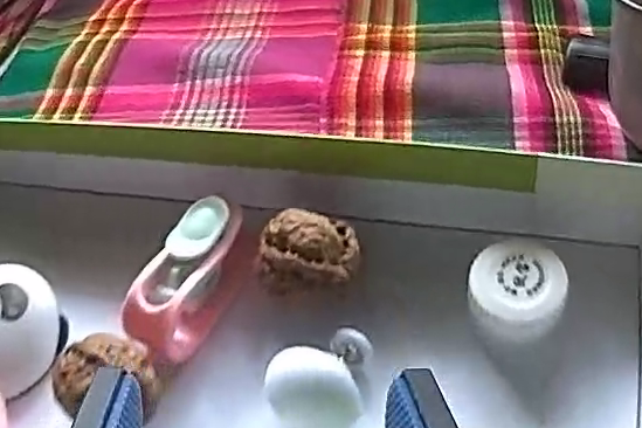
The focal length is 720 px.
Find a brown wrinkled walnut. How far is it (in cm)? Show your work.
Location: (304, 248)
Edge pixels: (259, 251), (359, 251)
Span in pixels = 359 − 259 = 100 px
Physical span ≈ 2.7 cm
Distance = focal length × physical span / span in pixels = 720 × 2.7 / 100 = 19.4 cm
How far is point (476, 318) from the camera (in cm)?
18.0
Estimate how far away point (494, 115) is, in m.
0.242
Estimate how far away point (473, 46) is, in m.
0.273
